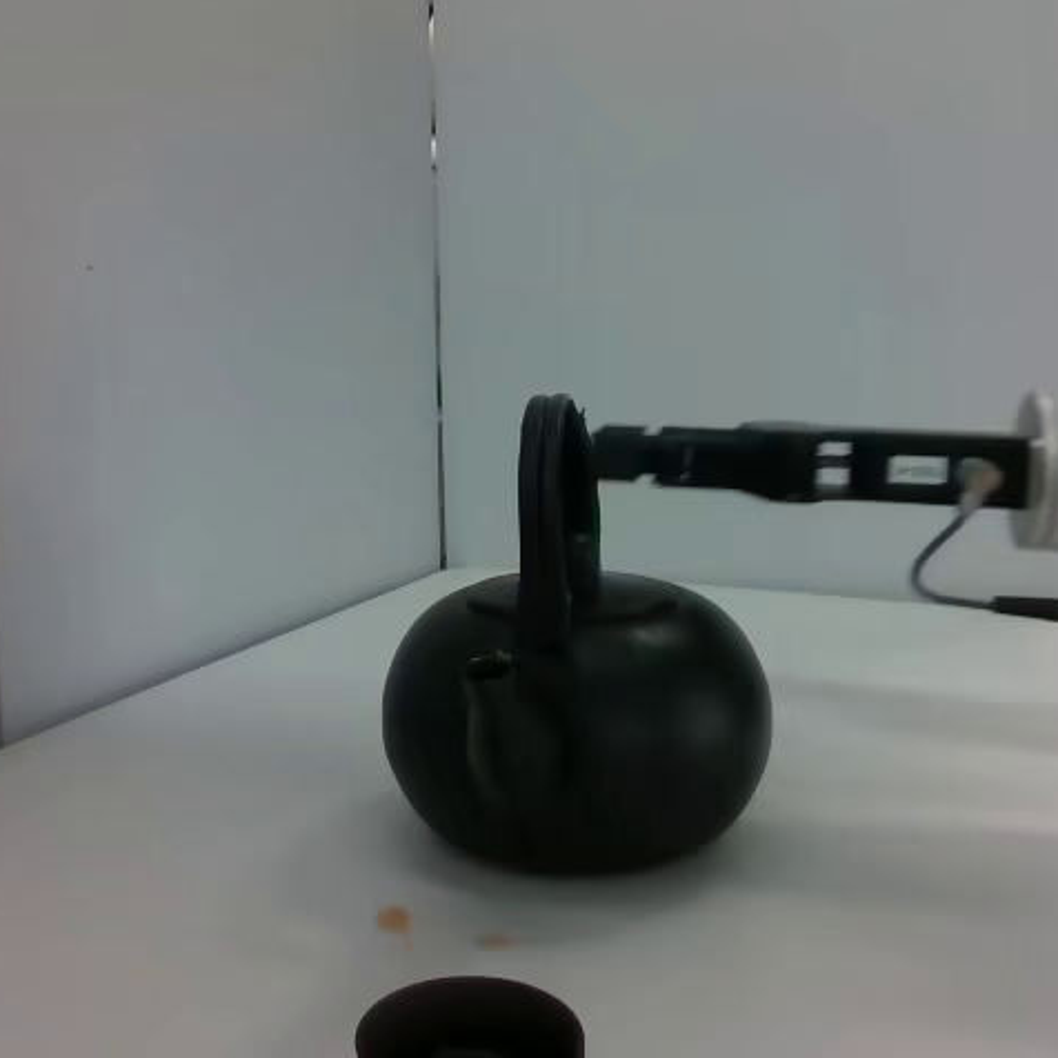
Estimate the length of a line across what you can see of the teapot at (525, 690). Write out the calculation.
Physical span: about 11.4 cm
Endpoints: (400, 783), (670, 584)
Span in pixels = sqrt((670 - 400)^2 + (783 - 584)^2) = 335 px
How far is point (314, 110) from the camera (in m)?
0.789
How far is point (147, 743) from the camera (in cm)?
61.1
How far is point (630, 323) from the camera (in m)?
0.869
